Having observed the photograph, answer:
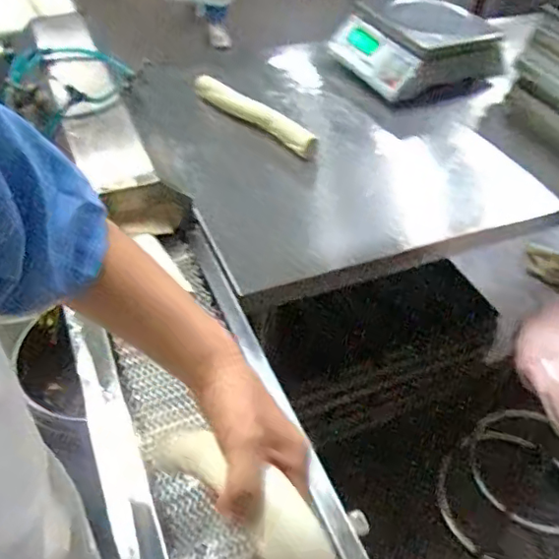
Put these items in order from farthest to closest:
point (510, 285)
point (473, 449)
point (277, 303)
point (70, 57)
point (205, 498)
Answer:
point (510, 285) > point (473, 449) > point (277, 303) > point (70, 57) > point (205, 498)

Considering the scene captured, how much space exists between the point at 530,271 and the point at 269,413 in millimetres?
1519

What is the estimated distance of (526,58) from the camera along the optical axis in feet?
4.085

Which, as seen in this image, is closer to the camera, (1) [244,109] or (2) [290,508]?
(2) [290,508]

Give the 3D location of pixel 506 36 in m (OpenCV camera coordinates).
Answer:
(0.528, -0.565, 1.325)

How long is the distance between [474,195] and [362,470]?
0.728m

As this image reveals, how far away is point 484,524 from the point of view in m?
1.305

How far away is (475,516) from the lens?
132.2 centimetres

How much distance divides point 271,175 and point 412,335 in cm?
43.8

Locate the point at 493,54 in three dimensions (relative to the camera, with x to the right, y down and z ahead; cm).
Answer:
(47.6, -50.0, 126.5)

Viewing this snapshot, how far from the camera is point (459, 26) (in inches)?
52.86

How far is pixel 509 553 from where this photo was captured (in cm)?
128.2

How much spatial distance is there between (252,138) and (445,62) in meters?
0.508

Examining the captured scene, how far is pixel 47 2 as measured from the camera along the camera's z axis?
1.605 meters

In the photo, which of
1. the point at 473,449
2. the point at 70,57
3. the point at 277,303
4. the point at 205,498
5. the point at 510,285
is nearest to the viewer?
the point at 205,498

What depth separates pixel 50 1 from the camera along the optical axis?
1.630 meters

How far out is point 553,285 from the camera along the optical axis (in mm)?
1734

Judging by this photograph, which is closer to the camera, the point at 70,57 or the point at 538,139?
the point at 70,57

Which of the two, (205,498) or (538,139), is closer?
(205,498)

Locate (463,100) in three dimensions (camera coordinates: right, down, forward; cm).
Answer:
(40.1, -39.1, 124.4)

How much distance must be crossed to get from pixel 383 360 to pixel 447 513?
1.401ft

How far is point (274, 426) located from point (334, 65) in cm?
119.8

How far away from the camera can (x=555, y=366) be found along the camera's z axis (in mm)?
1077
